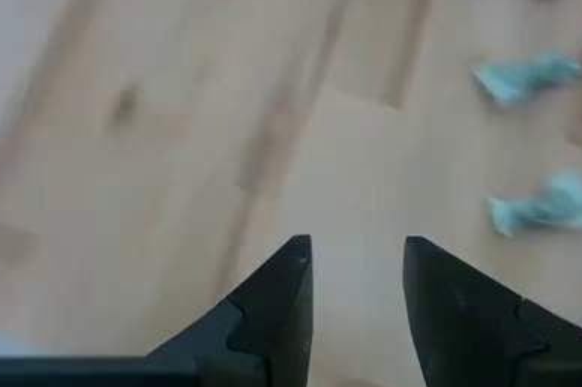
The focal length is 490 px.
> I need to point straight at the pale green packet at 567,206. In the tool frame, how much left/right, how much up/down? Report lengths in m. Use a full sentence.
It's 0.11 m right and 0.04 m down in the gripper's frame.
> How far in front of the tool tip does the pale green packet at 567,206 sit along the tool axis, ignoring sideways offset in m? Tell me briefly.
Close to 0.12 m.
